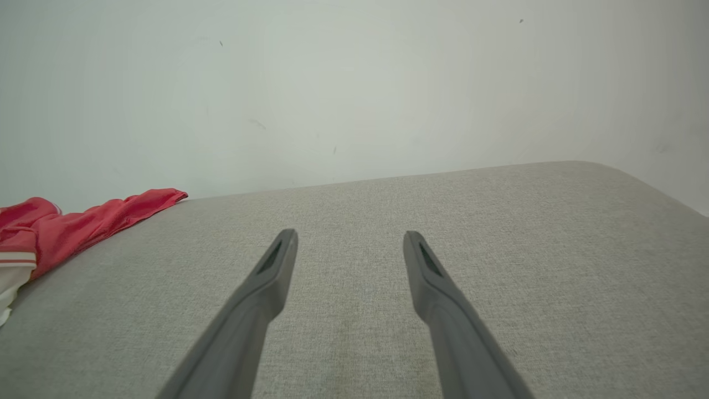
Estimate depth: the spot at pixel (116, 361). Use cm.
Approximately 20.4cm.
Estimate the distance from the camera to the spot at pixel (465, 146). Use cm.
Approximately 59.9cm.
What's the distance from my viewpoint to the spot at pixel (542, 177)? Use cm.
Approximately 36.7cm.
Is the spot at pixel (70, 138) farther from the camera than the spot at pixel (331, 241), or is it the other way around?
The spot at pixel (70, 138).
Which has the lower depth value, the spot at pixel (536, 184) or the spot at pixel (139, 116)?
The spot at pixel (536, 184).
What is the true 3D distance from the spot at pixel (116, 361) to the spot at pixel (536, 184)? Use cm.
Approximately 46.5cm.
What distance separates the spot at pixel (542, 177) from the spot at pixel (70, 138)? Use cm.
Approximately 100.3cm.
